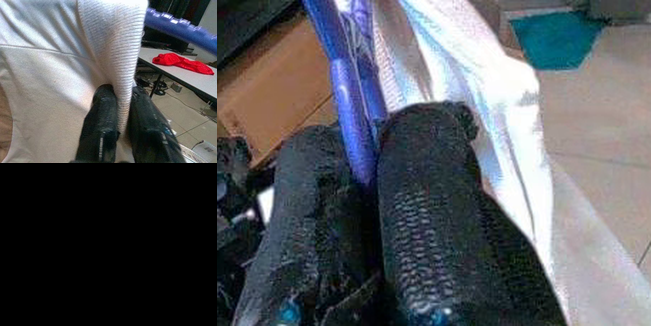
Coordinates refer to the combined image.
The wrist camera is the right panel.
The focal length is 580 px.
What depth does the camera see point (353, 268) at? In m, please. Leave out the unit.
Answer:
0.06
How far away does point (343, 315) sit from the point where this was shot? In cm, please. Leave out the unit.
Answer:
6
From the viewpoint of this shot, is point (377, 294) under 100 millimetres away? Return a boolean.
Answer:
True
